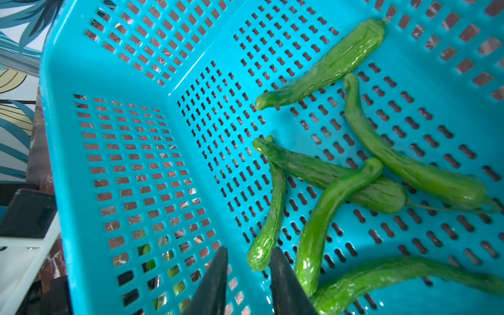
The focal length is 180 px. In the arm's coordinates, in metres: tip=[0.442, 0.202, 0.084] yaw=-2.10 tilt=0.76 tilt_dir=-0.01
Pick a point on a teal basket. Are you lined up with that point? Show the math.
Teal basket: at (114, 68)
Spot straight below the gripper: (274, 235)
Error right in the picture ≈ -0.153 m
Error up in the picture ≈ 0.147 m
Picture right, in the arm's axes = (cos(yaw), sin(yaw)) = (cos(-2.10), sin(-2.10)) = (-0.505, -0.863)
Picture up, in the arm's axes = (-sin(yaw), cos(yaw)) = (0.863, -0.505)
Move = error right × picture right + error up × picture up = -0.153 × (-0.505, -0.863) + 0.147 × (0.863, -0.505) = (0.204, 0.058) m
Goal = tip + move = (0.442, 0.202) + (0.204, 0.058) = (0.646, 0.260) m
Distance to move = √(0.204² + 0.058²) = 0.212 m
Lined up (within 0.02 m)? 0.212 ≥ 0.02, so no
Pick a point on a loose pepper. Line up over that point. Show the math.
Loose pepper: at (269, 218)
Spot straight below the gripper: (274, 235)
Error right in the picture ≈ -0.003 m
Error up in the picture ≈ 0.012 m
Picture right, in the arm's axes = (cos(yaw), sin(yaw)) = (cos(-2.10), sin(-2.10)) = (-0.505, -0.863)
Picture up, in the arm's axes = (-sin(yaw), cos(yaw)) = (0.863, -0.505)
Move = error right × picture right + error up × picture up = -0.003 × (-0.505, -0.863) + 0.012 × (0.863, -0.505) = (0.012, -0.003) m
Goal = tip + move = (0.442, 0.202) + (0.012, -0.003) = (0.454, 0.199) m
Distance to move = √(0.012² + (-0.003)²) = 0.012 m
Lined up before moving (within 0.02 m)? 0.012 < 0.02, so yes
